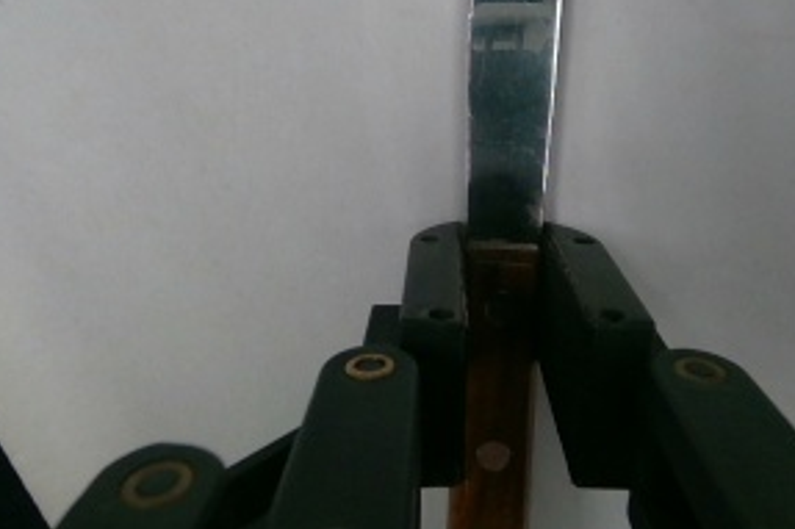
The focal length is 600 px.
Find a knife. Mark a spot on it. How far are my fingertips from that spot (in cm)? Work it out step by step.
Where the fingertips would meet: pixel (487, 262), depth: about 11.2 cm
Knife: pixel (516, 103), depth: about 8.3 cm
Forward = object depth - fingertip depth = 8.3 - 11.2 = -2.9 cm
Right of the fingertips: about 0.2 cm
Down from the fingertips: about -2.3 cm
Total distance = sqrt(forward^2 + right^2 + down^2) = sqrt((-2.9)^2 + 0.2^2 + (-2.3)^2) = 3.7 cm
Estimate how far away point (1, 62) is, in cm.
10.1
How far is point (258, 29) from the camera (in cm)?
9.8
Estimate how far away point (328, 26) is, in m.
0.098
